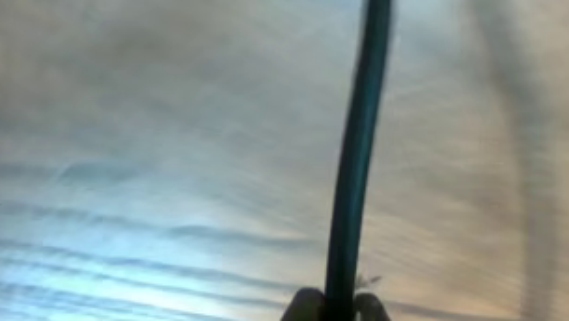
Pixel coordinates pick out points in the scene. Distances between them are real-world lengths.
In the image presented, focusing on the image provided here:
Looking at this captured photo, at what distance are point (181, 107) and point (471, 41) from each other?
0.347ft

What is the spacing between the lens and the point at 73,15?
0.200 metres

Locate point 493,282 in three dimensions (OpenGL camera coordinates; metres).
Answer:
(0.087, -0.051, -0.250)

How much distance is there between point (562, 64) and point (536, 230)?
0.228 feet

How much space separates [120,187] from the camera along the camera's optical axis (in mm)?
222

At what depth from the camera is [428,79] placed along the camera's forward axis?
0.216m

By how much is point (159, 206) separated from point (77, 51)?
0.200 ft

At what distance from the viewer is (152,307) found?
24.0cm

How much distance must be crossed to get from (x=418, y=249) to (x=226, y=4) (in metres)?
0.120

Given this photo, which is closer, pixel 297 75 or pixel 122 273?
pixel 297 75

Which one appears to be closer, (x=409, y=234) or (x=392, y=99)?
(x=392, y=99)

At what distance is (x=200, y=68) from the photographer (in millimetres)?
209

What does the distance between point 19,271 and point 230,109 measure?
0.096m

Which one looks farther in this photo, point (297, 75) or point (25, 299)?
point (25, 299)

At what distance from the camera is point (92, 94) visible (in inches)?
8.24

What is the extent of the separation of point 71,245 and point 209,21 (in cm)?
9.5

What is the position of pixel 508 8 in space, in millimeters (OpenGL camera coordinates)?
(81, 55, -209)

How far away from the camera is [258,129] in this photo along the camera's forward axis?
0.218 meters

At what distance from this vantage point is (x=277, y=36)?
0.207 metres

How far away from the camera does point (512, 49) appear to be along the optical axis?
215 millimetres

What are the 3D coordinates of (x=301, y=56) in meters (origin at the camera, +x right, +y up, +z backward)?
(0.006, 0.036, -0.210)
